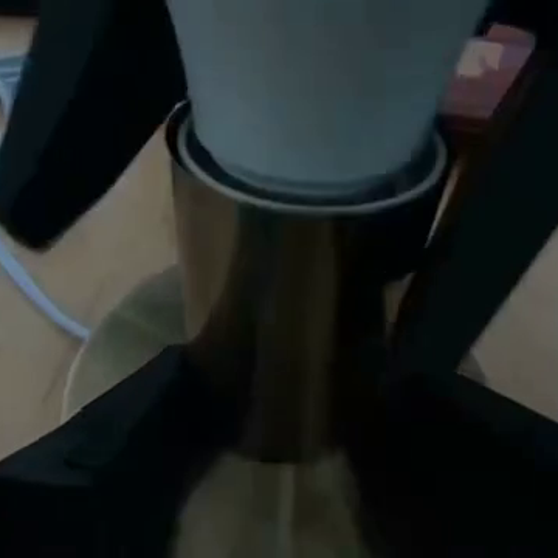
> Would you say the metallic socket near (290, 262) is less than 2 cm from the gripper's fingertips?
no
